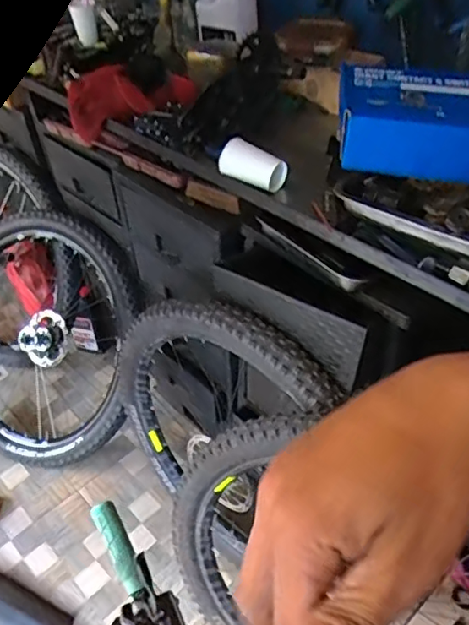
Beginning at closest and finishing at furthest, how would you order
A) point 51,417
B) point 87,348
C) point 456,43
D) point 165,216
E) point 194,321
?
1. point 456,43
2. point 194,321
3. point 165,216
4. point 51,417
5. point 87,348

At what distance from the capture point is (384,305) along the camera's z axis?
2.824ft

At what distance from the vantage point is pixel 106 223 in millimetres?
1423

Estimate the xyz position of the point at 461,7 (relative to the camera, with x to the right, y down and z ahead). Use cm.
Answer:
(39.2, -52.6, 100.7)

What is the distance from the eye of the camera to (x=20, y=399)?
1.723 metres

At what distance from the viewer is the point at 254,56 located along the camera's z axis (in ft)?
3.374

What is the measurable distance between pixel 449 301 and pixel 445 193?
0.135 metres

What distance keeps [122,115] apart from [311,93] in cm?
36.9

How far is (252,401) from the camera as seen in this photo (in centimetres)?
131.0

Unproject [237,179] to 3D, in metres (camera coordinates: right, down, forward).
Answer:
(0.005, -0.216, 0.932)

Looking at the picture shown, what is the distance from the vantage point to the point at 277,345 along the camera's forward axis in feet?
2.967

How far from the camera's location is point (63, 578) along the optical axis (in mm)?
1307

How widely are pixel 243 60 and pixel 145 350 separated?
58.7 cm

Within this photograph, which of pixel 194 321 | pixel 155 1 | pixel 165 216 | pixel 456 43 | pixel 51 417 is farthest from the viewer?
pixel 51 417

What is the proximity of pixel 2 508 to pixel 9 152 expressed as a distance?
3.176 feet

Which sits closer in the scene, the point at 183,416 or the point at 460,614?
the point at 460,614

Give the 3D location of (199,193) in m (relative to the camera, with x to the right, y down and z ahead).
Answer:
(-0.070, -0.232, 1.118)

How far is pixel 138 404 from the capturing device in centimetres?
130.6

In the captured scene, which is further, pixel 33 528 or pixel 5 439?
pixel 5 439

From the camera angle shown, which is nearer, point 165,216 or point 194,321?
point 194,321

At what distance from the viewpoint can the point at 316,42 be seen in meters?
1.079

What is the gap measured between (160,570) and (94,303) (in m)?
0.801

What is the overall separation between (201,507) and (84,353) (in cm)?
98.0
